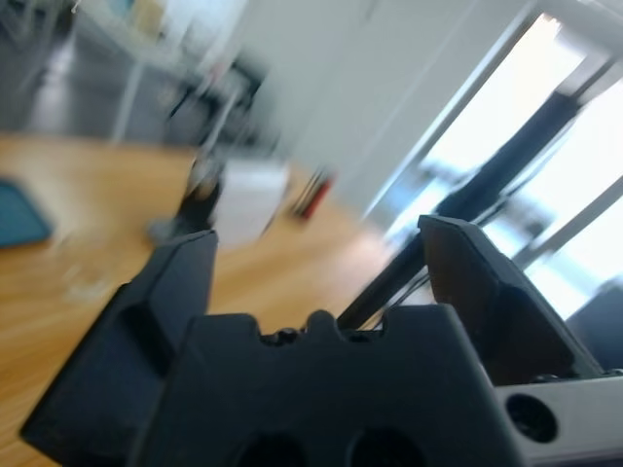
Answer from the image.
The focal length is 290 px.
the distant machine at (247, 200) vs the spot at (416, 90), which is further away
Probably the spot at (416, 90).
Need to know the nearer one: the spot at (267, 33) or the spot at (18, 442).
That would be the spot at (18, 442).
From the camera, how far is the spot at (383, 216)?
Approximately 2.64 metres.
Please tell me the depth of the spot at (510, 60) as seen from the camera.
It's 2.21 metres away.
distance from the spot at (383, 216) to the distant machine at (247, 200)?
Roughly 2.17 metres.
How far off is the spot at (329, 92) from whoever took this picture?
Somewhere near 2.73 metres.
